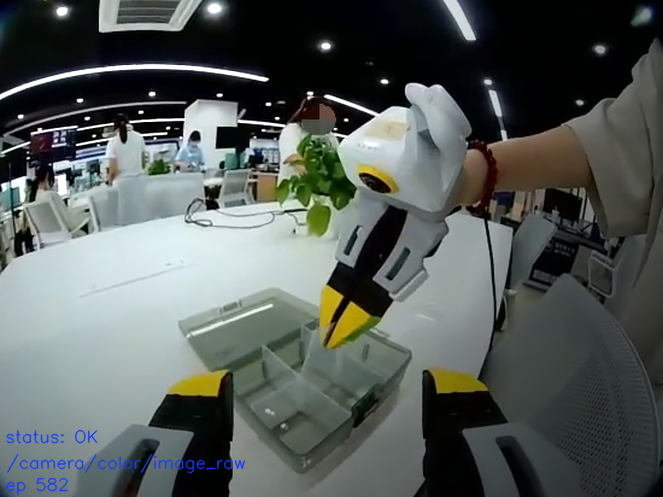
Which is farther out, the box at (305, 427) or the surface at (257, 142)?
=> the surface at (257, 142)
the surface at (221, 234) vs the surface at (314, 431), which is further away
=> the surface at (221, 234)
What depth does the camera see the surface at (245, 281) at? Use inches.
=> 18.4 inches
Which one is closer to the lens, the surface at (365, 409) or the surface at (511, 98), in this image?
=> the surface at (365, 409)
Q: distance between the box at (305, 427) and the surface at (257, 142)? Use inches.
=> 247.9 inches
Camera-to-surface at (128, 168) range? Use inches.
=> 63.5 inches
